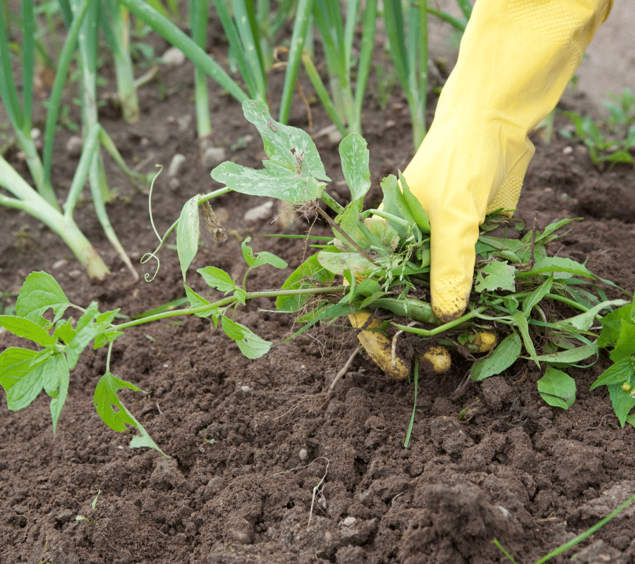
Q1. Looking at this photo, what's the depth of the green leaf at x=269, y=182 (cm)?
A1. 52.5 centimetres

Q2. What is the length of the mottled green leaf at x=188, y=233 at its widest or tallest, whichever is longer (cm)?
A2. 5.2 centimetres

Q3. Give me the width of the green stem at x=235, y=300, please. (in cm)
A3. 0.4 centimetres

Q4. how long is the thing, the green leaf at x=269, y=182
(in cm)
A4. 6.8 centimetres

